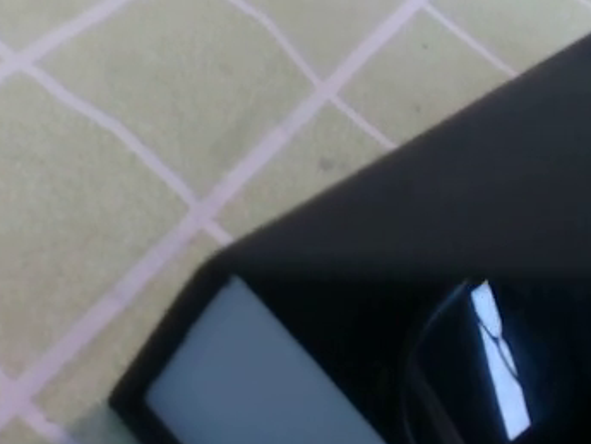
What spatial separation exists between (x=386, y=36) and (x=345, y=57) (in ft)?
0.049

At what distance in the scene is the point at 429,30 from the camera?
227 mm

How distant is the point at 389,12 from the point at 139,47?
63 mm

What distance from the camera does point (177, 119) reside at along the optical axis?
177 millimetres

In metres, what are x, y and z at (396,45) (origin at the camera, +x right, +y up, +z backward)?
(0.021, 0.036, -0.219)

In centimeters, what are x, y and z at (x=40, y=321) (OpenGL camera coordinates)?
(-3.5, -1.4, -14.2)

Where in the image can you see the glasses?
[482, 388]

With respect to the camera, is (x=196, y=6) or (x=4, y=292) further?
(x=196, y=6)

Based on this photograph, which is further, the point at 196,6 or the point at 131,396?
the point at 196,6

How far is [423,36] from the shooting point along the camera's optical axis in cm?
22.5

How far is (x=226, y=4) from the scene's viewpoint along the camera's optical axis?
20.2 cm

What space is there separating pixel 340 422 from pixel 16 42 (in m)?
0.091

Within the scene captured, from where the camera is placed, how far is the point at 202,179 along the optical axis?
0.172m

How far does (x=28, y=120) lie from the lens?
0.533 feet

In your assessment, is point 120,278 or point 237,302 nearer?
point 237,302

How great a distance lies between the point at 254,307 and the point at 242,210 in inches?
2.32

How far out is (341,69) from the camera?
0.206 meters

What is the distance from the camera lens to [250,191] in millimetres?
176
